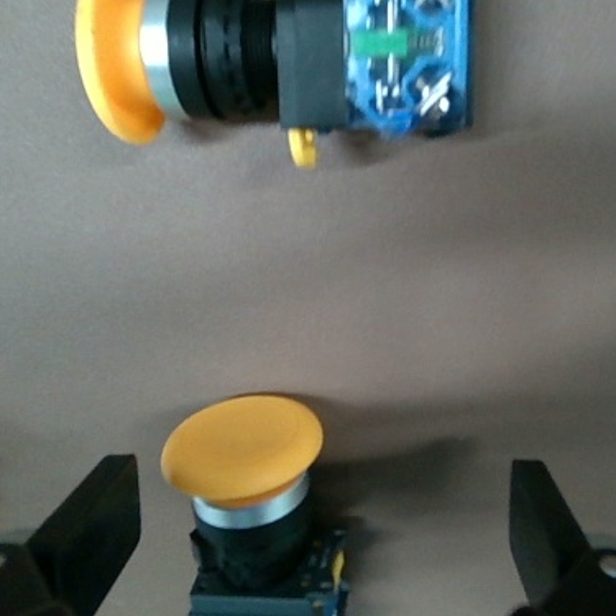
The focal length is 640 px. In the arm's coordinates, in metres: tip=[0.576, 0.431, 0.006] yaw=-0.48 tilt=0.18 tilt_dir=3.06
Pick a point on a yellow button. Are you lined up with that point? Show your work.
Yellow button: at (245, 495)
Spot straight below the gripper: (338, 453)
Offset right in the picture ~ -0.015 m
Offset up in the picture ~ 0.005 m (as if seen from straight overhead; perspective puts the point's pixel below the landing spot)
Picture right, in the arm's axes = (cos(yaw), sin(yaw)) = (cos(-0.48), sin(-0.48)) = (0.887, -0.462)
Picture up, in the arm's axes = (-sin(yaw), cos(yaw)) = (0.462, 0.887)
Move = offset right * picture right + offset up * picture up = -0.015 * (0.887, -0.462) + 0.005 * (0.462, 0.887) = (-0.011, 0.011) m
Target = tip + move = (0.576, 0.431) + (-0.011, 0.011) = (0.565, 0.442) m
Length of the move = sqrt((-0.011)**2 + 0.011**2) = 0.016 m
Lined up (within 0.02 m)? 0.016 < 0.02, so yes
